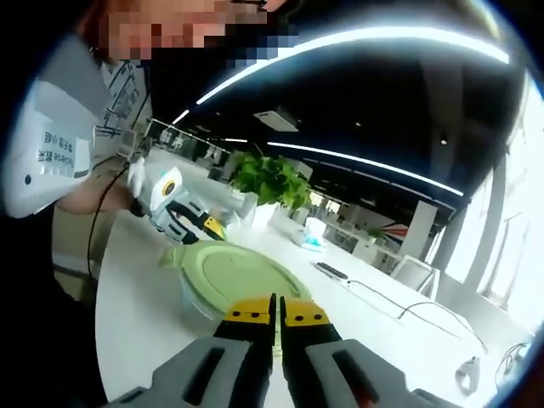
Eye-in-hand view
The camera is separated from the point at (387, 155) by 10.8 feet.
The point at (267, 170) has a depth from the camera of 2.2 feet.
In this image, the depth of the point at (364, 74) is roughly 5.5 feet.
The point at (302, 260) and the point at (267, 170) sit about 1.2 feet from each other.
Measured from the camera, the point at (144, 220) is 1.1 feet away.
